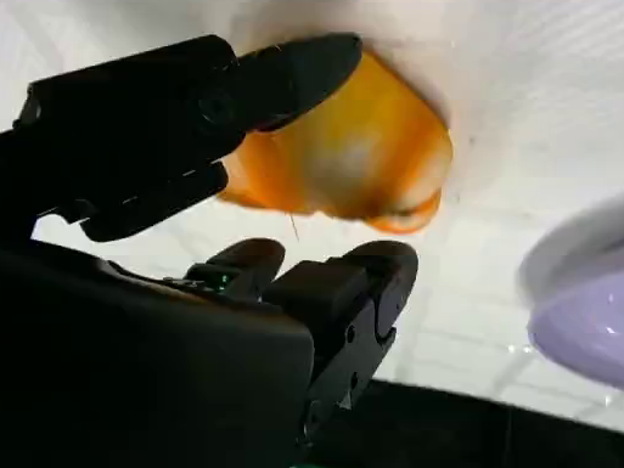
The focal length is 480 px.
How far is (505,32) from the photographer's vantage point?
0.444 ft

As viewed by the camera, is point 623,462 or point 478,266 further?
point 623,462

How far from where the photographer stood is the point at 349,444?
0.827m

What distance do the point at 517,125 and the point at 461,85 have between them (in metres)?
0.026

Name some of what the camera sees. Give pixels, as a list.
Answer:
- bread [348,157]

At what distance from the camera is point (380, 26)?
0.473ft

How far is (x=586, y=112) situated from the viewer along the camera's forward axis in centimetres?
15.1

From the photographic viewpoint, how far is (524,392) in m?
0.439

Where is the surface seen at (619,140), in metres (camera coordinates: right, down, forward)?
(0.104, -0.032, 0.157)

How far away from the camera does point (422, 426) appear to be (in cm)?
81.5

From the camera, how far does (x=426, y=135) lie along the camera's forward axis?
0.156 m

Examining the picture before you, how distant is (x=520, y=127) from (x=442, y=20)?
0.051 metres

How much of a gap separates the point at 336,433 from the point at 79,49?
788 millimetres

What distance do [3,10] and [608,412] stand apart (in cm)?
52.7

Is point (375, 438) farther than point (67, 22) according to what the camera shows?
Yes

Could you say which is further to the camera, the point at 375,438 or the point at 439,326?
the point at 375,438

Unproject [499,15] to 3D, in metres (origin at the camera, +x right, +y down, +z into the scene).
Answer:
(0.053, -0.062, 0.131)

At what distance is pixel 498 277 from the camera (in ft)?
0.871
